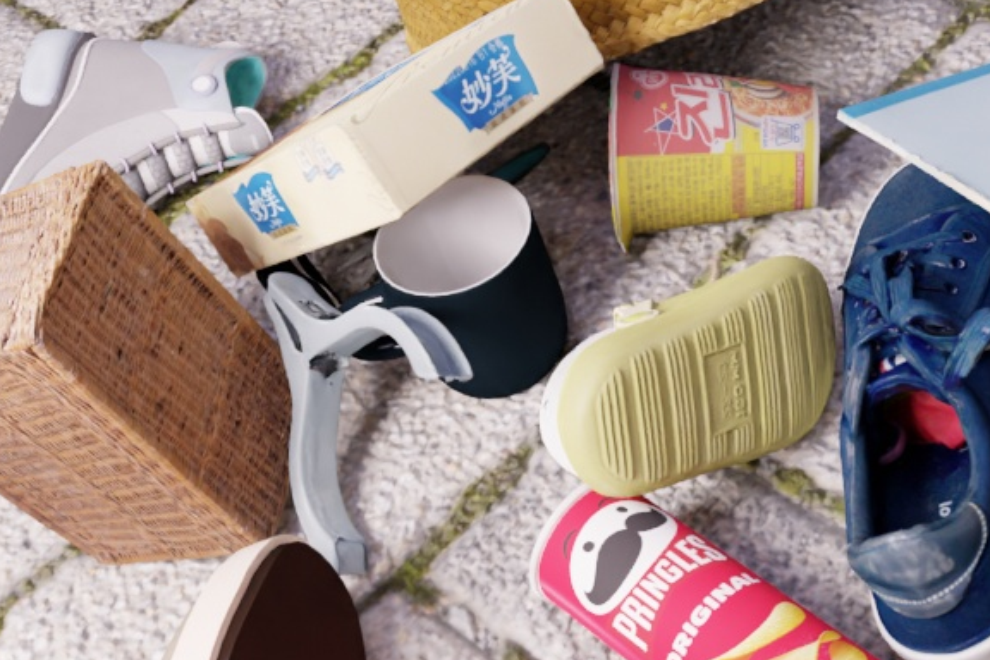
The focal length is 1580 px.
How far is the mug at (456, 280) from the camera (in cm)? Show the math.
Edge pixels: (381, 228), (550, 371)
Physical size across the view ≈ 11.8 cm
Apparent size = √((550 - 381)² + (371 - 228)²) = 221 px
Depth = focal length × physical size / apparent size = 1580 × 11.8 / 221 = 84.4 cm
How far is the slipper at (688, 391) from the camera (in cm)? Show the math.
Edge pixels: (544, 440), (836, 329)
Physical size across the view ≈ 15.0 cm
Apparent size = √((836 - 544)² + (440 - 329)²) = 312 px
Depth = focal length × physical size / apparent size = 1580 × 15.0 / 312 = 76.0 cm
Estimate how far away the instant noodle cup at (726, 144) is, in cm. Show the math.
Edge pixels: (608, 156), (819, 156)
Physical size across the view ≈ 11.7 cm
Apparent size = 819 - 608 = 211 px
Depth = focal length × physical size / apparent size = 1580 × 11.7 / 211 = 87.6 cm
